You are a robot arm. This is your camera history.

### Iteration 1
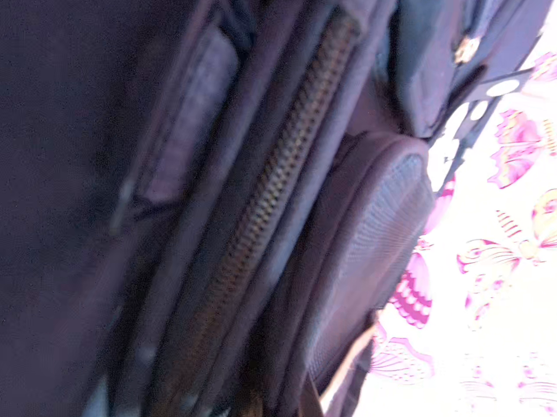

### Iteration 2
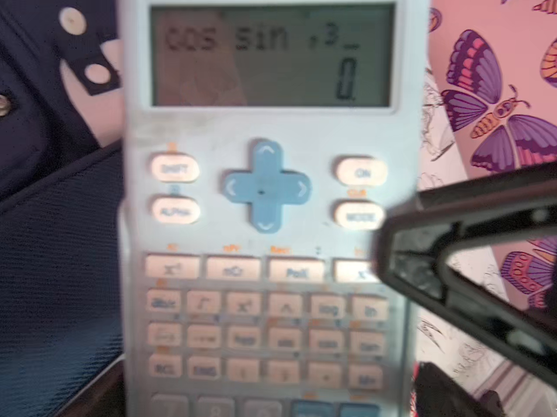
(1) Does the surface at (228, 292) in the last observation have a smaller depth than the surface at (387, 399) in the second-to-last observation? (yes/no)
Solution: yes
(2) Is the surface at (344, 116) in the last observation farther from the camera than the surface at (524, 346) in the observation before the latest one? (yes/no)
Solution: no

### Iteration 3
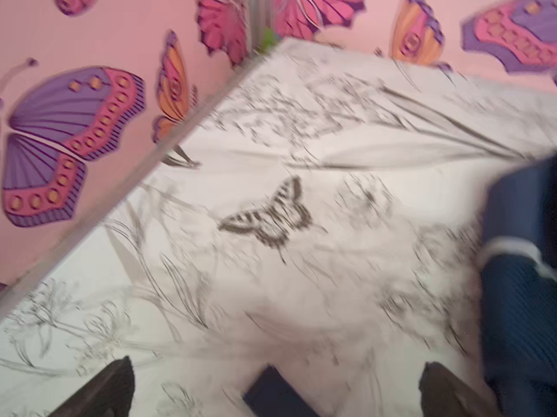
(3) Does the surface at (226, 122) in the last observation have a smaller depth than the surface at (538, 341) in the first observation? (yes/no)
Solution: yes
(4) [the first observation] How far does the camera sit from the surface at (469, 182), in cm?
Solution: 61.0 centimetres

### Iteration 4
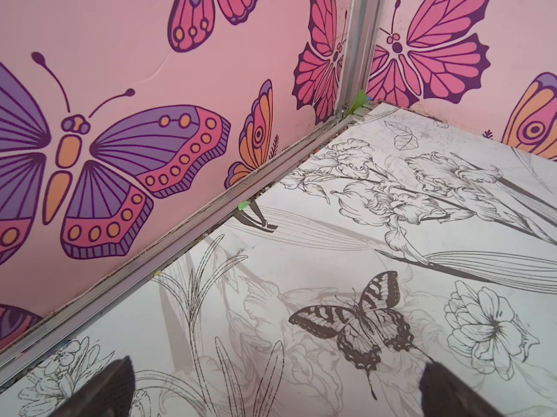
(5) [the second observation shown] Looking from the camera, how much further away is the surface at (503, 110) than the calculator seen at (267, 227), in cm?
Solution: 47.6 centimetres
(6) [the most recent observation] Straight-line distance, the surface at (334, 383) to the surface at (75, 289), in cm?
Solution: 22.7 centimetres
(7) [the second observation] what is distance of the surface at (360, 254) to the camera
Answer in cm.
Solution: 6.9 centimetres
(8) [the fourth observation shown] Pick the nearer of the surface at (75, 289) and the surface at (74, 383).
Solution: the surface at (74, 383)
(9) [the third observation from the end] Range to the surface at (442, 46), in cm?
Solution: 61.3 centimetres
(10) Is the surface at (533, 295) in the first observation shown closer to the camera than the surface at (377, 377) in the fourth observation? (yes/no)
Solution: no
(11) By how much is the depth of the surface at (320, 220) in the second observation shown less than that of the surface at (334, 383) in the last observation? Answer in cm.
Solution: 10.5 centimetres
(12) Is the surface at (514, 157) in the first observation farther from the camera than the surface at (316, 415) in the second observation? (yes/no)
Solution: yes
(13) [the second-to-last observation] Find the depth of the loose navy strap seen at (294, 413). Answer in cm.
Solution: 17.3 centimetres
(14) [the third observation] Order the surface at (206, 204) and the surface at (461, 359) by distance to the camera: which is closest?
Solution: the surface at (461, 359)
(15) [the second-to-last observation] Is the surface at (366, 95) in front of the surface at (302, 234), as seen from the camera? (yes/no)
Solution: no
